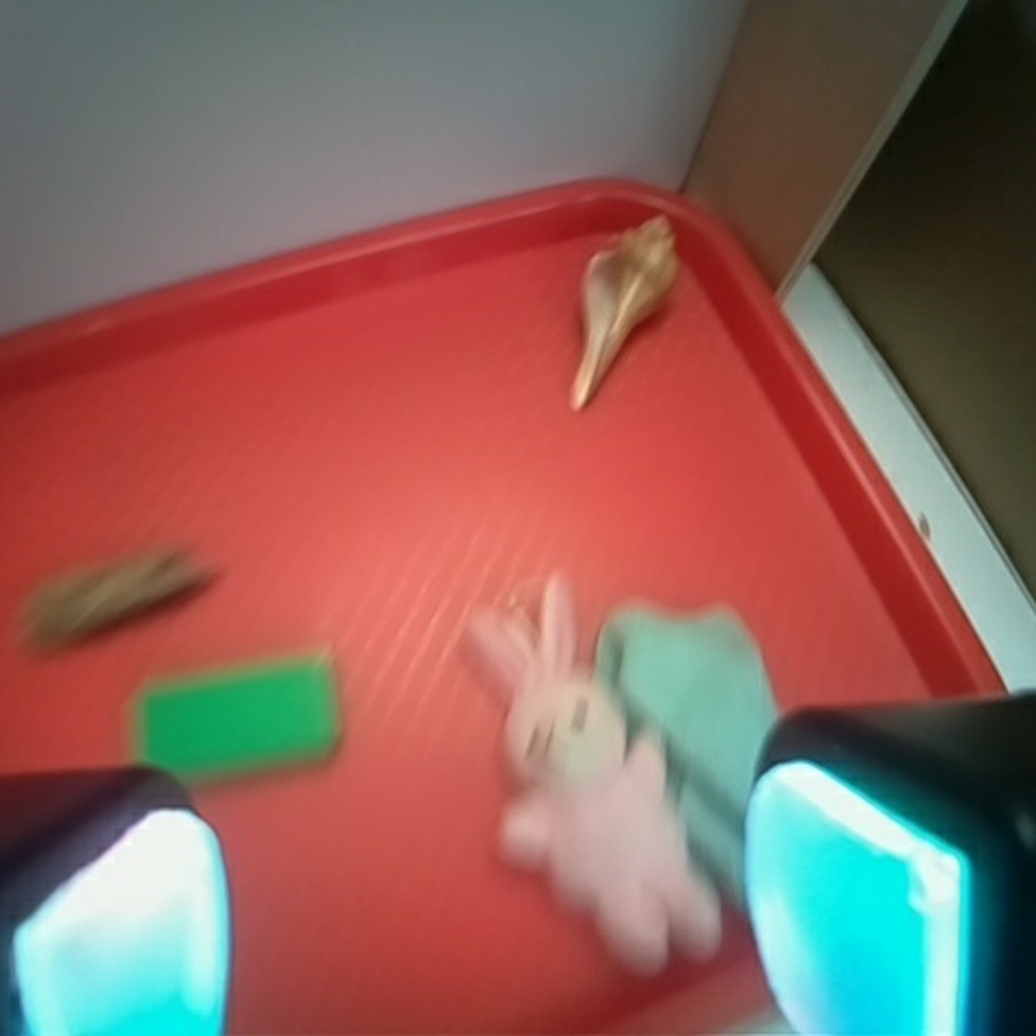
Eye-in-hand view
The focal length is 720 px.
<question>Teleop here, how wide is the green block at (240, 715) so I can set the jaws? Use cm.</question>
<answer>3.6</answer>
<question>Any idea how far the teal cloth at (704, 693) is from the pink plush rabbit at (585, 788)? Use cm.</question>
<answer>4.9</answer>
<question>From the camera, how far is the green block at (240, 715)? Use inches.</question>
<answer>9.0</answer>
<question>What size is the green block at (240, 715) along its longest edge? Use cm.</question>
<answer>6.9</answer>
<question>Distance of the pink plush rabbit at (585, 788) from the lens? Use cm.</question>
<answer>21.2</answer>
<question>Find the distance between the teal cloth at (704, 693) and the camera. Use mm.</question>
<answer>225</answer>
